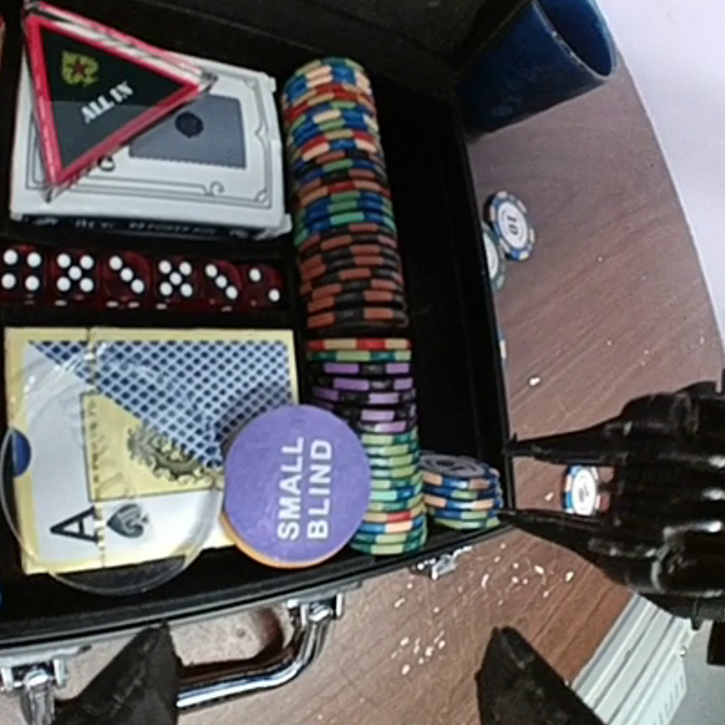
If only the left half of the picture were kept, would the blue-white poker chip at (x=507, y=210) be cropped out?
yes
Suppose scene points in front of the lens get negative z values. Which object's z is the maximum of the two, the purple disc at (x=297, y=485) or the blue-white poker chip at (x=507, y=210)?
the purple disc
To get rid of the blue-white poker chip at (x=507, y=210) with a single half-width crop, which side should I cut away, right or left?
right
